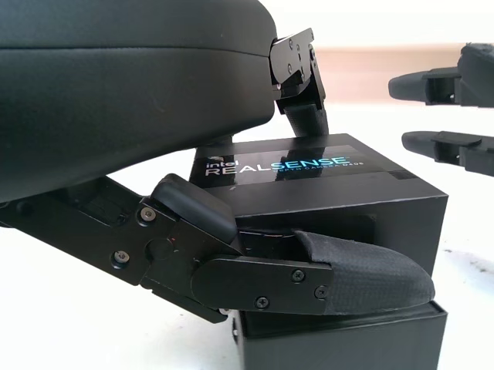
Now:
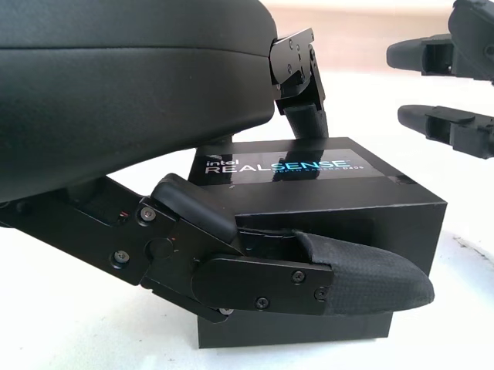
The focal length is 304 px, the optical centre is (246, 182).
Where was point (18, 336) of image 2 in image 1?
out of view
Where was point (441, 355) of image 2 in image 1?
out of view
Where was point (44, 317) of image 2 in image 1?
out of view
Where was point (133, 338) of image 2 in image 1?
out of view
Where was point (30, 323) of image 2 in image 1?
out of view
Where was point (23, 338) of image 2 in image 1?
out of view
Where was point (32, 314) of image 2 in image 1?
out of view
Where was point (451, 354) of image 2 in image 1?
out of view
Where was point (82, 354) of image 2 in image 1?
out of view
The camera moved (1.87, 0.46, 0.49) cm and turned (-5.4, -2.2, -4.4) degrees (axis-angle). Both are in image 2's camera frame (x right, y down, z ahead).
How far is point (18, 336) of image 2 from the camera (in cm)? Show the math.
Same point in image 1: out of view, so can't triangulate
Depth by eye ≈ 14.0 cm
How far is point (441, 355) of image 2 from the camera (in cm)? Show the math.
Same point in image 1: out of view, so can't triangulate
Depth by eye ≈ 14.3 cm
